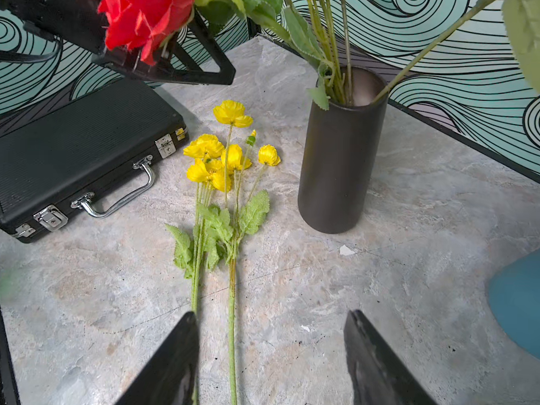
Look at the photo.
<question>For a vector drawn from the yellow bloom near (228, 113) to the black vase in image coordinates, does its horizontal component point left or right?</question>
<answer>right</answer>
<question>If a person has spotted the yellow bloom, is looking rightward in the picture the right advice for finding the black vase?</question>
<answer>yes</answer>
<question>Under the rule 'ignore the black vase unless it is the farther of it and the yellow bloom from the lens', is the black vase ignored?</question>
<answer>yes</answer>
